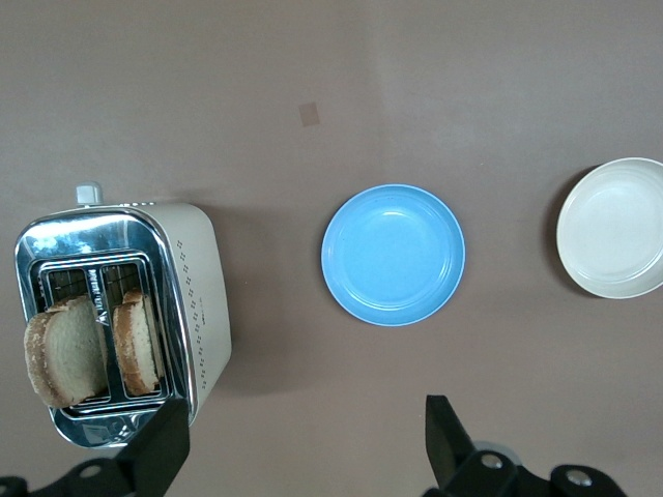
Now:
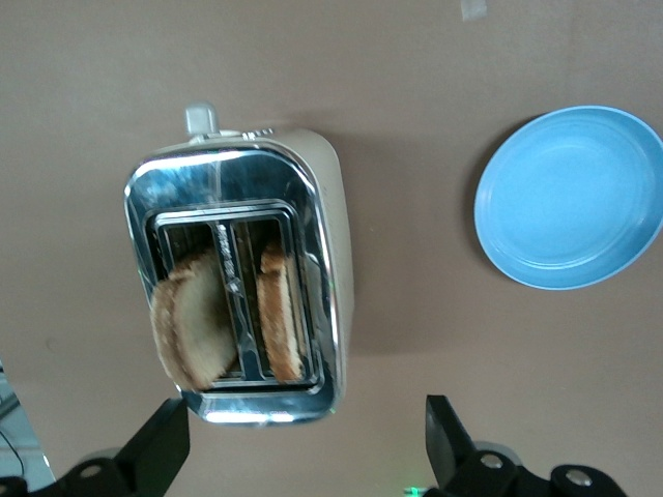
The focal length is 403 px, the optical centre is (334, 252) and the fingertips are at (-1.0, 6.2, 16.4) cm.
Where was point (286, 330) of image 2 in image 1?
[135, 346]
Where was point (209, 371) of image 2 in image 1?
[77, 391]
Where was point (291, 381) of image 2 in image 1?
[145, 394]
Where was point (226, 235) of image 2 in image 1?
[96, 277]
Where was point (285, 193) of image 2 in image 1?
[141, 244]
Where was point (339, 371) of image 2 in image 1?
[190, 389]
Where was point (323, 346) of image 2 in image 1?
[176, 367]
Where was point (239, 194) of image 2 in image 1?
[106, 245]
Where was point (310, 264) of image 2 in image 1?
[162, 298]
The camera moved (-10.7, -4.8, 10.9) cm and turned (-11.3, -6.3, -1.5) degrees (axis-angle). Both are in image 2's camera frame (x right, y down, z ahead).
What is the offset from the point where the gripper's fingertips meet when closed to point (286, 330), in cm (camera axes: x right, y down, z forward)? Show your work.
Same point in image 1: (135, 346)
Lens distortion: small
With the camera's turn undone = (135, 346) rotated by (11.3, 6.3, 1.5) degrees = (190, 258)
Shift in x = 190 − 286 = -96 px
Pixels from centre = 190 − 334 = -144 px
Depth = (focal length × move right − pixels from centre × move ahead) ÷ shift = (403 × (-10.7) − (-144) × 10.9) ÷ (-96) = (-4312.1 − (-1569.6)) ÷ (-96) = -2742.5 ÷ (-96) = 28.6 cm
Right of the camera = (x − centre x) × depth ÷ focal length = (286 − 334) × 28.6 ÷ 403 = -3.4 cm
Down from the camera = (y − centre y) × depth ÷ focal length = (330 − 252) × 28.6 ÷ 403 = 5.5 cm
From the fingertips = (right, down, depth) − fingertips = (-3.4, 5.5, 28.6) − (-1.0, 6.2, 16.4) = (-2.4, -0.7, 12.2) cm
Would the fingertips close on that exact spot? no
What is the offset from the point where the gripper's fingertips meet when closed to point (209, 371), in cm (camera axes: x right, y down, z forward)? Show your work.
Same point in image 1: (77, 391)
Lens distortion: small
With the camera's turn undone = (77, 391) rotated by (11.3, 6.3, 1.5) degrees = (143, 296)
Shift in y = 296 − 371 = -75 px
Pixels from centre = 296 − 252 = 44 px
Depth = (focal length × move down − pixels from centre × move ahead) ÷ shift = (403 × (-4.8) − 44 × 10.9) ÷ (-75) = (-1934.4 − 479.6) ÷ (-75) = -2414 ÷ (-75) = 32.2 cm
Right of the camera = (x − centre x) × depth ÷ focal length = (209 − 334) × 32.2 ÷ 403 = -10.0 cm
Down from the camera = (y − centre y) × depth ÷ focal length = (371 − 252) × 32.2 ÷ 403 = 9.5 cm
From the fingertips = (right, down, depth) − fingertips = (-10.0, 9.5, 32.2) − (-1.0, 6.2, 16.4) = (-9.0, 3.3, 15.8) cm
Would the fingertips close on that exact spot? no
